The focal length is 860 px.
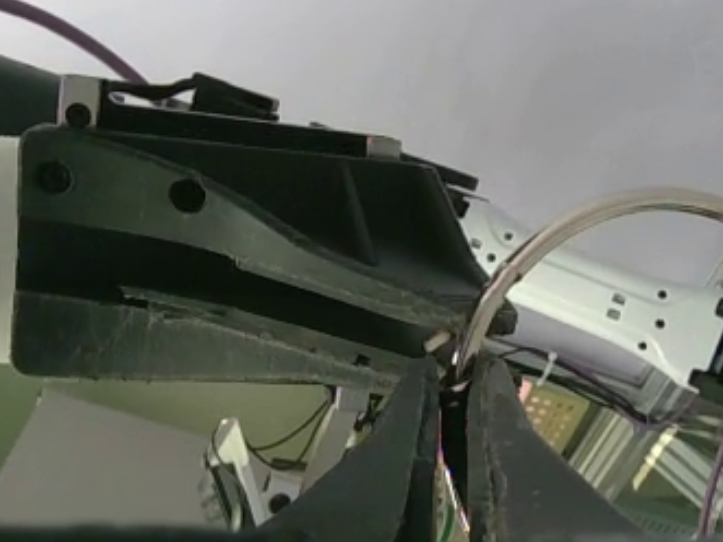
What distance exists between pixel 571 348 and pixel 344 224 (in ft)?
2.322

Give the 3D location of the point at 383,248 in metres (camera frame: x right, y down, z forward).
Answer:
(0.006, -0.006, 0.205)

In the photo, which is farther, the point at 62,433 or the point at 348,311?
the point at 62,433

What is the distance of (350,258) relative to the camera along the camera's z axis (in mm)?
185

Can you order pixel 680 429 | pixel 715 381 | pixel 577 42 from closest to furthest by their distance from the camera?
pixel 715 381
pixel 577 42
pixel 680 429

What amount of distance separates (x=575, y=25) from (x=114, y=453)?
2.090 meters

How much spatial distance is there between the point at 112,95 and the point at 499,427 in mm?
158

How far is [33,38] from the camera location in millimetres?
765

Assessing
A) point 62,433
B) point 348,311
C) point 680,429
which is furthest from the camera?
point 62,433

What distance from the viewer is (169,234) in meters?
0.199

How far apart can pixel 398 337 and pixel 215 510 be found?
2.399 feet

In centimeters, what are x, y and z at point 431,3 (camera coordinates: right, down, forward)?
(6.0, -22.8, 72.4)

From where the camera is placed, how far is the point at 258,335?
7.60 inches

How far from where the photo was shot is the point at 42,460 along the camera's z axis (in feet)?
8.018

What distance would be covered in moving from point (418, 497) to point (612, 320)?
47.2 centimetres

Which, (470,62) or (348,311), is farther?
(470,62)

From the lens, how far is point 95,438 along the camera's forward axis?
2.499 meters

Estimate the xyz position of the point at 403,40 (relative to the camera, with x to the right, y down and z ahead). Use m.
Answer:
(0.037, -0.200, 0.743)

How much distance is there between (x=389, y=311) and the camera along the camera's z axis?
17.5 cm

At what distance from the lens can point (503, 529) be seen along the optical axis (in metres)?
0.073

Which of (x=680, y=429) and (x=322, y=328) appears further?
(x=680, y=429)

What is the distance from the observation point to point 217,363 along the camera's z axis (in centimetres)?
20.0

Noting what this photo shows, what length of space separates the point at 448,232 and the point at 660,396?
2.362ft
